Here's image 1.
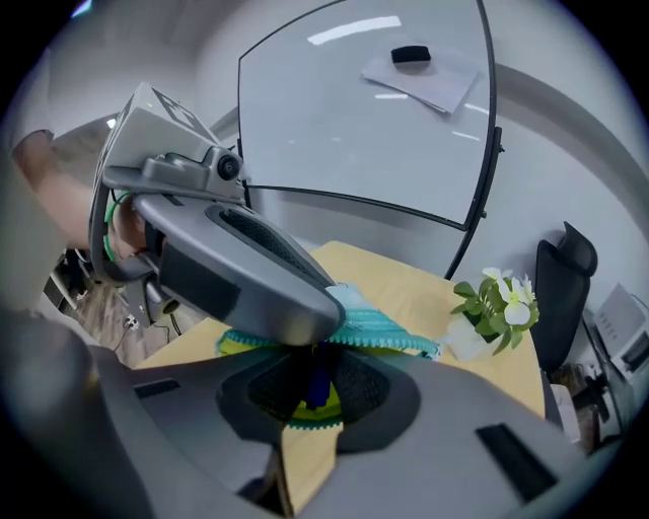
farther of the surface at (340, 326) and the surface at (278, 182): the surface at (278, 182)
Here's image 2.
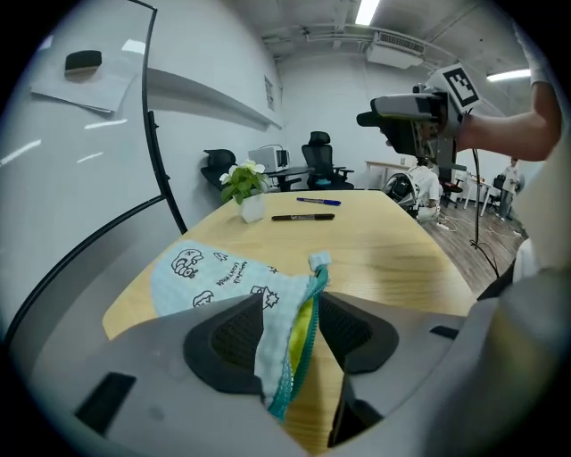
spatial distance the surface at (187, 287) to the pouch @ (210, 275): 2.3 cm
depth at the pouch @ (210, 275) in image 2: 11.2 cm
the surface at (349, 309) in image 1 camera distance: 7.9 cm
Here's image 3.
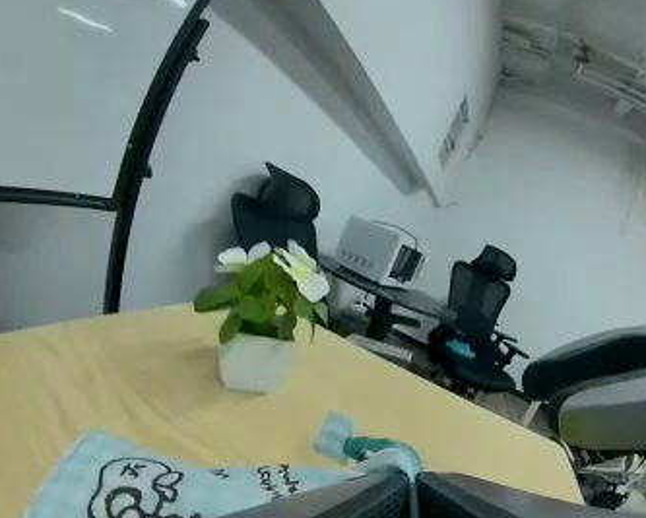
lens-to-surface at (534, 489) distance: 19.1 cm
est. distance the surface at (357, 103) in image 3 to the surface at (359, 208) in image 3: 63.1 cm
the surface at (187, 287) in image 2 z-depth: 9.5 cm
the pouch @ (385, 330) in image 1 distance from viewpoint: 7.2 cm
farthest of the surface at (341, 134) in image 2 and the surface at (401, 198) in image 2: the surface at (341, 134) in image 2
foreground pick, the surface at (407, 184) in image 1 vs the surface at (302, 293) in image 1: the surface at (302, 293) in image 1
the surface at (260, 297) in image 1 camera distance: 6.0 cm
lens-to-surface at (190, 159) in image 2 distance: 75.1 cm
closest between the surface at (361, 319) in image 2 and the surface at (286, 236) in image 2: the surface at (361, 319) in image 2
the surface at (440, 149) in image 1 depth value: 31.1 cm
